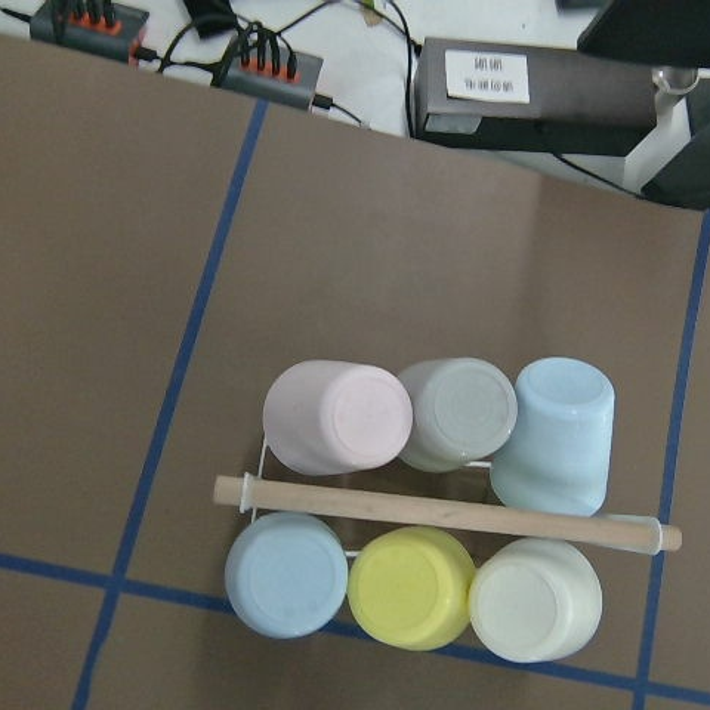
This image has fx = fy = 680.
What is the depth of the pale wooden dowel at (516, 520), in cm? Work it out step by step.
True size ≈ 24.9 cm
Endpoints: (215, 489), (681, 538)
Size in pixels = √((681 − 215)² + (538 − 489)²) = 469 px
Distance = focal length × true size ÷ size in pixels = 680 × 24.9 ÷ 469 = 36.1 cm
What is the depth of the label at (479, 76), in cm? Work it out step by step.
True size ≈ 7.8 cm
Endpoints: (446, 74), (527, 79)
Size in pixels = √((527 − 446)² + (79 − 74)²) = 81 px
Distance = focal length × true size ÷ size in pixels = 680 × 7.8 ÷ 81 = 65.5 cm
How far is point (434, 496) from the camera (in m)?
0.532
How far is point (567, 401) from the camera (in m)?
0.392
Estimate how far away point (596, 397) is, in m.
0.394
